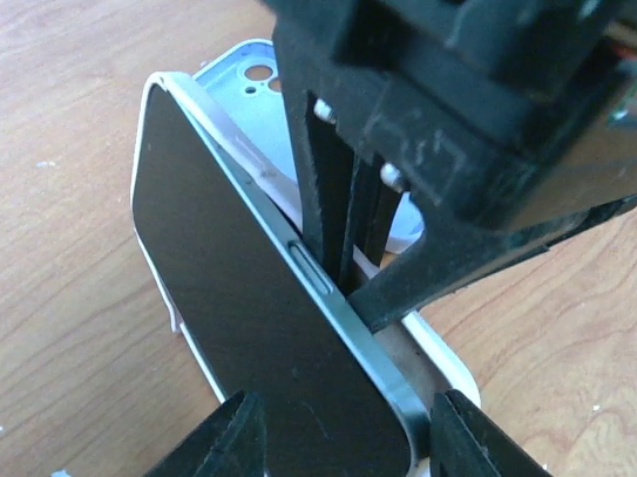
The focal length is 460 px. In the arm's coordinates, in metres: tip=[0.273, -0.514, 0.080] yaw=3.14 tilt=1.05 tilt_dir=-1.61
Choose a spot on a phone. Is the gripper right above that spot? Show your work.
Phone: pixel (268, 325)
Spot straight below the gripper: (344, 434)
Gap right in the image ≈ -0.020 m
Gap up in the image ≈ 0.029 m
Image right, in the arm's axes = (cos(yaw), sin(yaw)) = (cos(3.14), sin(3.14)) = (-1.000, 0.002)
Image up, in the arm's axes = (-sin(yaw), cos(yaw)) = (-0.002, -1.000)
Move = gap right × image right + gap up × image up = -0.020 × (-1.000, 0.002) + 0.029 × (-0.002, -1.000) = (0.020, -0.029) m
Goal = tip + move = (0.273, -0.514) + (0.020, -0.029) = (0.293, -0.543) m
Length of the move = √(0.020² + (-0.029)²) = 0.035 m
Lined up (within 0.02 m)? 0.035 ≥ 0.02, so no
